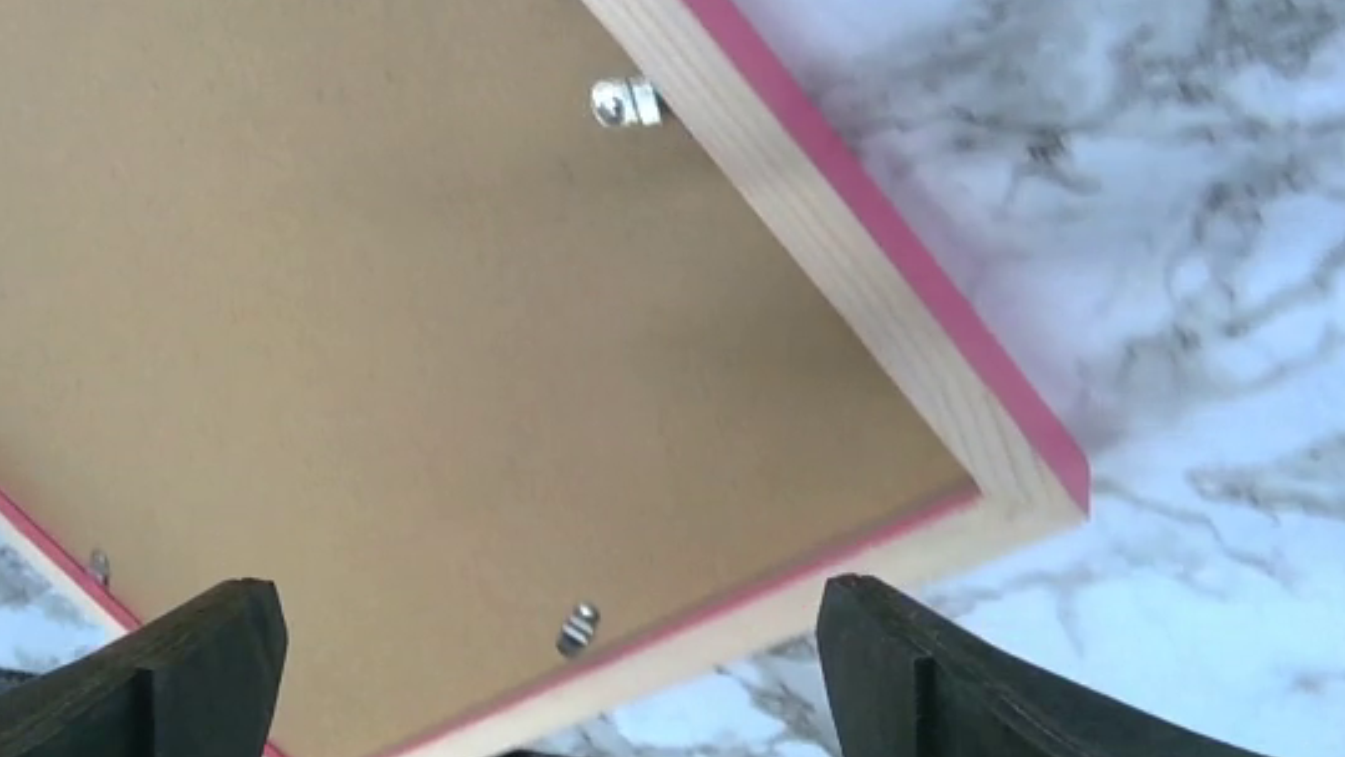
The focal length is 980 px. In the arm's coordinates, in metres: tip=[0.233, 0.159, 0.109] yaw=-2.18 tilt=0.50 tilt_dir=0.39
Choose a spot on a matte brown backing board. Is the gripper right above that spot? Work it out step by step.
Matte brown backing board: pixel (210, 185)
Going straight down, the gripper lands at: (735, 338)
Offset right in the image ≈ -0.143 m
Offset up in the image ≈ 0.018 m
Image right, in the arm's axes = (cos(yaw), sin(yaw)) = (cos(-2.18), sin(-2.18)) = (-0.572, -0.820)
Image up, in the arm's axes = (-sin(yaw), cos(yaw)) = (0.820, -0.572)
Move = offset right × image right + offset up × image up = -0.143 × (-0.572, -0.820) + 0.018 × (0.820, -0.572) = (0.097, 0.107) m
Goal = tip + move = (0.233, 0.159) + (0.097, 0.107) = (0.330, 0.266) m
Length of the move = √(0.097² + 0.107²) = 0.144 m
Lined up (within 0.02 m)? 0.144 ≥ 0.02, so no
